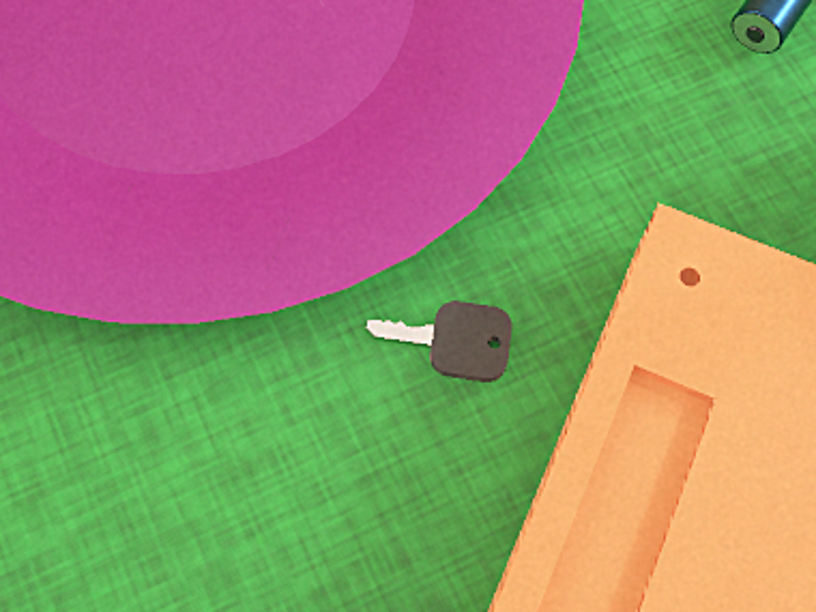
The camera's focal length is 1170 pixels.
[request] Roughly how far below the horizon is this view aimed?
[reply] around 67°
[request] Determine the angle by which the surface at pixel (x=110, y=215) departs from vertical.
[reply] around 77°
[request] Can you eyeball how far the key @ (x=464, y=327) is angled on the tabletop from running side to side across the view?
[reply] around 8°
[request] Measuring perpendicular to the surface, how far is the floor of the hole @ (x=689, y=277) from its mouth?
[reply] around 0.004m
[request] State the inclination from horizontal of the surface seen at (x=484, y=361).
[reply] around 0°
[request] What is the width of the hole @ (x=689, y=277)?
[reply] around 0.006m
